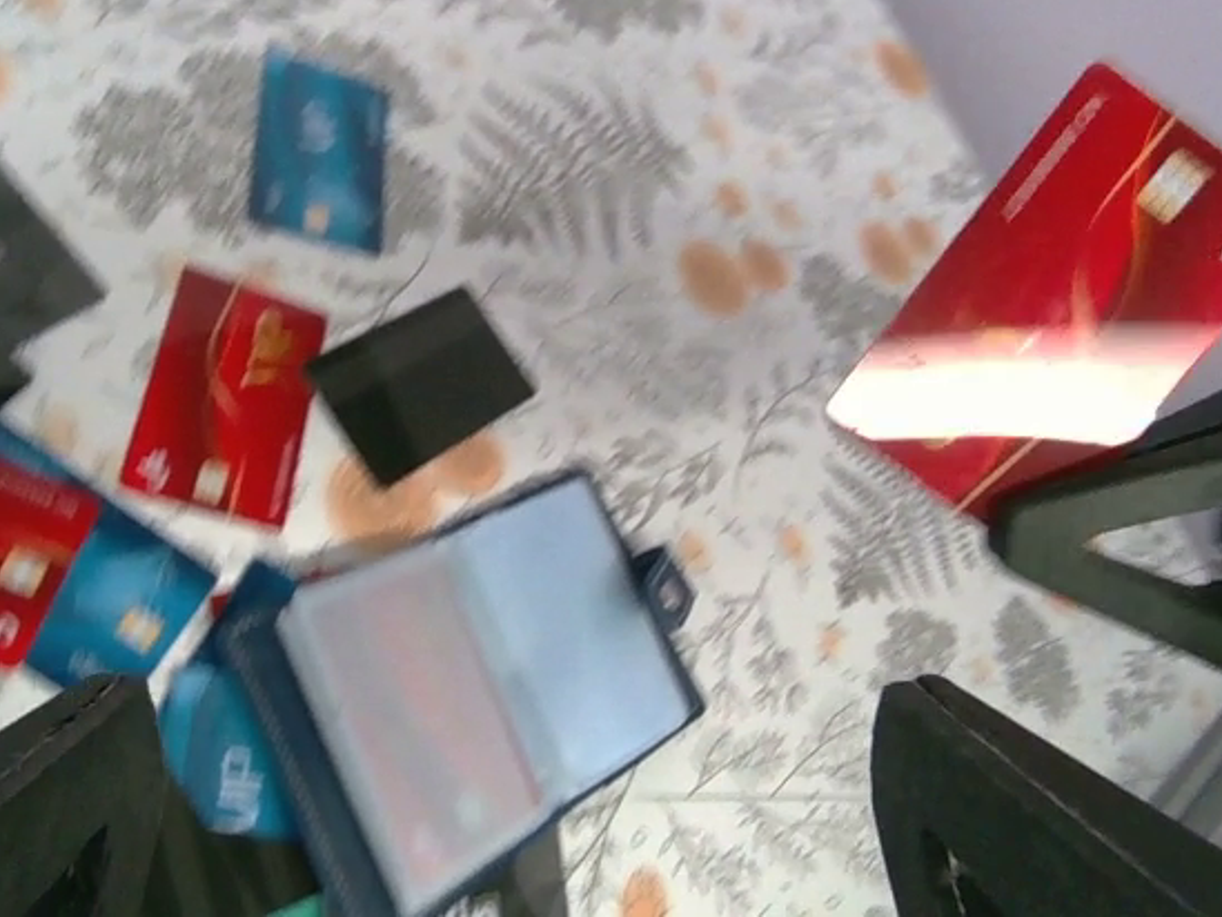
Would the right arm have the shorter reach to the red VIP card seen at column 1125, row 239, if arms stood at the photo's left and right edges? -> yes
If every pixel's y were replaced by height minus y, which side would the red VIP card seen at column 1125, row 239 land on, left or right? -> right
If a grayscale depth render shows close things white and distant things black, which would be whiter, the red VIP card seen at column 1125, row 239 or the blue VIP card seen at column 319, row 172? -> the red VIP card
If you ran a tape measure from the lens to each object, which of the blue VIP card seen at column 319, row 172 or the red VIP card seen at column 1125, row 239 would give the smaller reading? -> the red VIP card
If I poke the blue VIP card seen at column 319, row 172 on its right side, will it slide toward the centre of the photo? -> no
